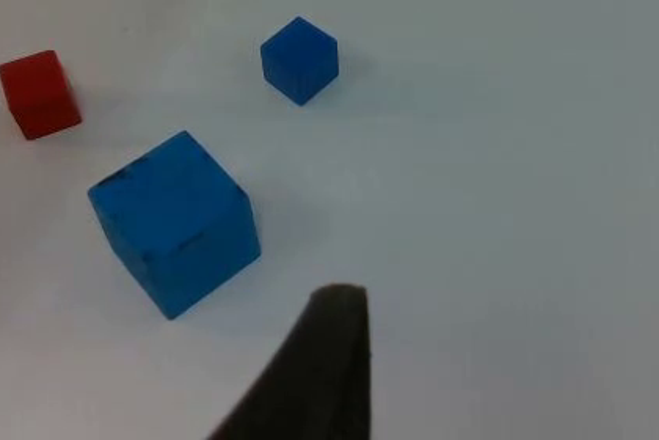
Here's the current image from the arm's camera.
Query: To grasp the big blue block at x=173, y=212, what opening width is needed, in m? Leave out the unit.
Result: 0.059
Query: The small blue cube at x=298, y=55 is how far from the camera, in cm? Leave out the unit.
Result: 48.3
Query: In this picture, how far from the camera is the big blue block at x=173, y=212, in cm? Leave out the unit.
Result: 39.7
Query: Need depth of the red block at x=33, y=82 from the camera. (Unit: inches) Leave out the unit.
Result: 18.5
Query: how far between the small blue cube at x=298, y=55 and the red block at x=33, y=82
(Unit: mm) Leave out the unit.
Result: 128
